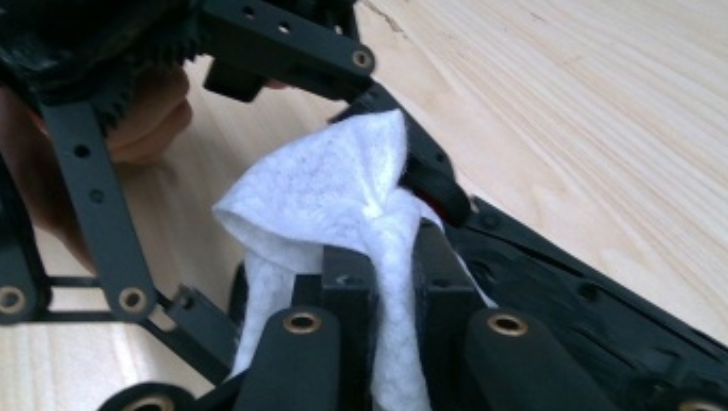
The point at column 663, row 109 is at a depth of 23.1 cm.
In this image, the depth of the point at column 622, row 262 is roughly 17.3 cm.
For the point at column 324, row 214 versus the point at column 324, row 397, closer to the camera is the point at column 324, row 397.
